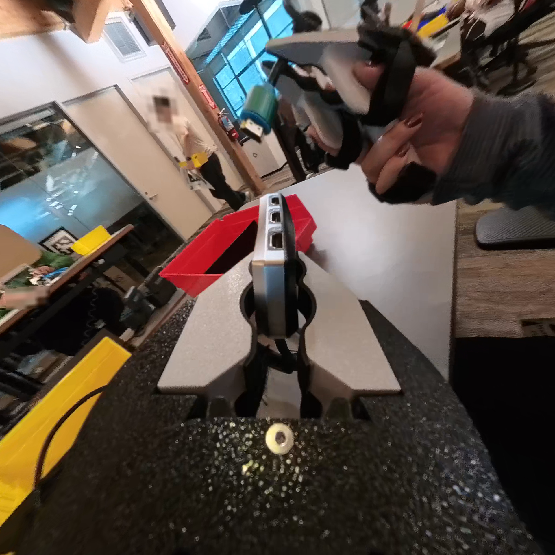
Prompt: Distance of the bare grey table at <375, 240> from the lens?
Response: Approximately 37.9 cm.

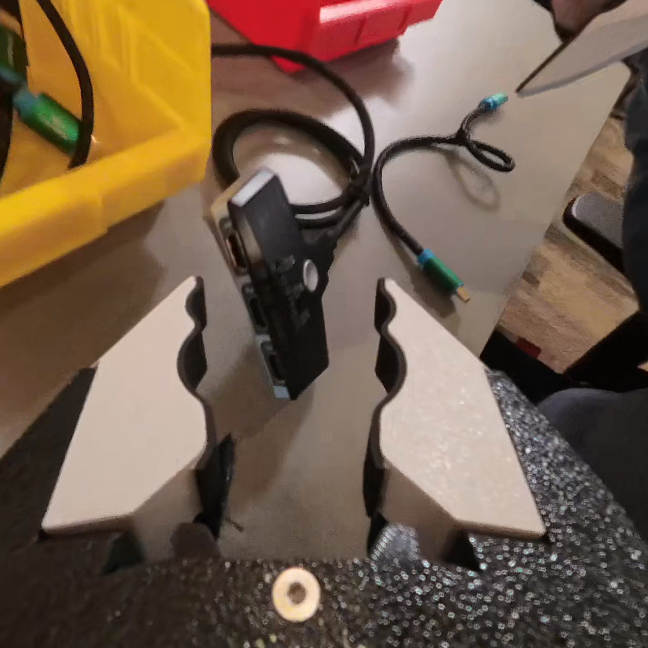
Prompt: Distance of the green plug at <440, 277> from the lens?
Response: Approximately 26.0 cm.

